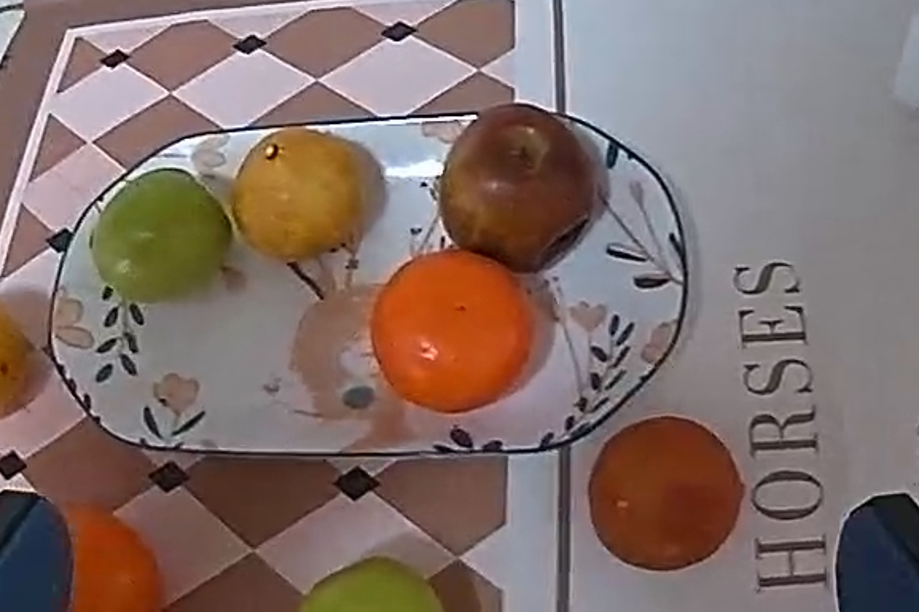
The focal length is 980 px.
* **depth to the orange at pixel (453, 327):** 36.4 cm.
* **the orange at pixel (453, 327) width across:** 6.1 cm.
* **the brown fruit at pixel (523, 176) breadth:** 6.3 cm.
